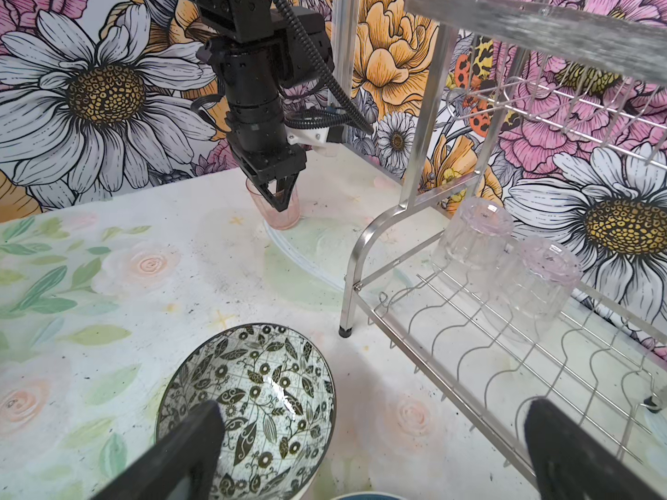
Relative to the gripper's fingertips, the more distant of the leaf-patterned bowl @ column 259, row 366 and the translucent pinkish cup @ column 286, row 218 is the translucent pinkish cup.
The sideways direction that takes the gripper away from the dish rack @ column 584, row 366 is left.
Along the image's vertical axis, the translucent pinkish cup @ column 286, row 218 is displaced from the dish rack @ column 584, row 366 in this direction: up.
